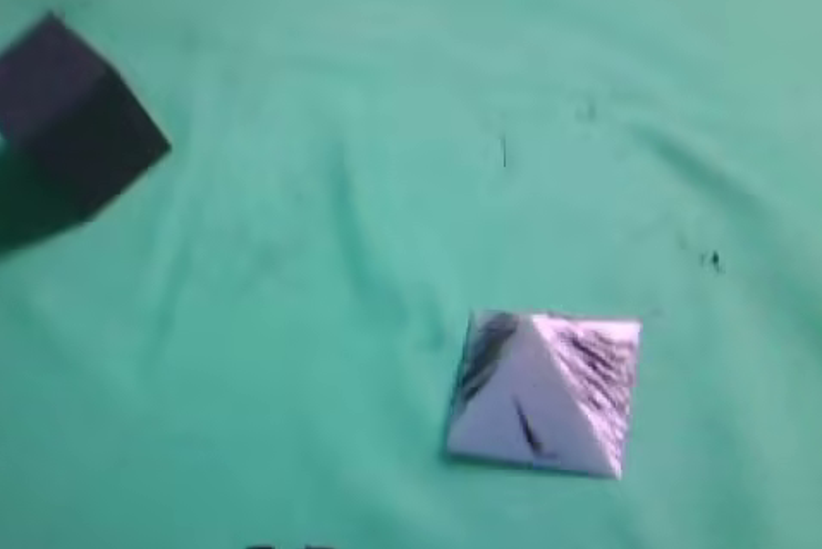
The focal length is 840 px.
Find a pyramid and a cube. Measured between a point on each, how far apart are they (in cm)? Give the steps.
Pyramid: pixel (544, 388), depth ≈ 28.2 cm
Cube: pixel (54, 98), depth ≈ 36.2 cm
Gap in the image plane ≈ 22.1 cm
Depth gap = 36.2 − 28.2 = 8.0 cm
Total distance = √(gap in the image plane² + depth gap²) = √(22.1² + 8.0²) = 23.5 cm
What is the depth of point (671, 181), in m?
0.324
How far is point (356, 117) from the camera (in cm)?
39.2
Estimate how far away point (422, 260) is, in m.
0.347
